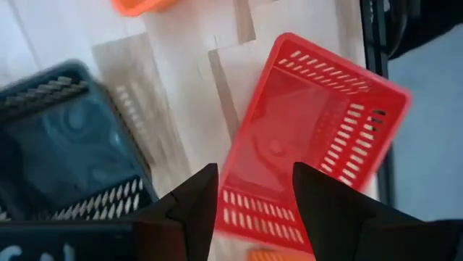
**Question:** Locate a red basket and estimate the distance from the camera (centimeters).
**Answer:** (307, 138), 21.3 centimetres

